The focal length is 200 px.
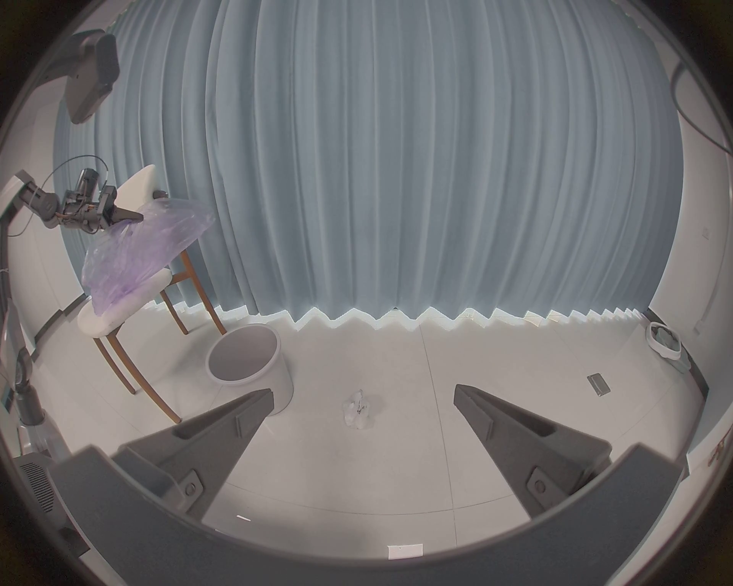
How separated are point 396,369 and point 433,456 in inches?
12.71

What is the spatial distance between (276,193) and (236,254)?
12.69 inches

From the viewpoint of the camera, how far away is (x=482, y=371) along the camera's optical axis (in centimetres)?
64.5

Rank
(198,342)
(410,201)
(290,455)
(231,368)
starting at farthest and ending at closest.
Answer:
(198,342) > (410,201) > (231,368) > (290,455)

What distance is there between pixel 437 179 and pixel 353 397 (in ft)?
2.48

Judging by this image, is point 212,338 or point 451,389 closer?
point 451,389

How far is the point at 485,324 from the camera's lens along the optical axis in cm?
84.8

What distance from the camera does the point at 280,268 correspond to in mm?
753

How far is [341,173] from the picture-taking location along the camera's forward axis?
25.73 inches

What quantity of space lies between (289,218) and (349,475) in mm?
886

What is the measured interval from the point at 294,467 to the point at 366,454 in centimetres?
20.2

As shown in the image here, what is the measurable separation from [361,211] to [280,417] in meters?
0.76

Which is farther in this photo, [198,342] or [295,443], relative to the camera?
[198,342]

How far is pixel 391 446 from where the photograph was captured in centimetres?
46.8

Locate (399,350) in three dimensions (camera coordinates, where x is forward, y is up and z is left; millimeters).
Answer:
(774, -224, -136)

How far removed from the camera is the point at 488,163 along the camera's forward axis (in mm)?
510

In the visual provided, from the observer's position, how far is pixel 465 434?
0.47 m

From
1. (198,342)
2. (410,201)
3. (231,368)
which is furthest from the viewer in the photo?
(198,342)

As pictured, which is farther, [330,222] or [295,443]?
[330,222]

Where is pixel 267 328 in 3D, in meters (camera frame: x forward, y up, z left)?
(0.569, -0.105, 0.307)

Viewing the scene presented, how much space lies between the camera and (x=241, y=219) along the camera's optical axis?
684 mm

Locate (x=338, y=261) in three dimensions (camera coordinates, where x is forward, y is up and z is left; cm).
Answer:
(80.6, 13.7, 11.2)

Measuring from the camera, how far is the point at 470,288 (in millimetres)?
808
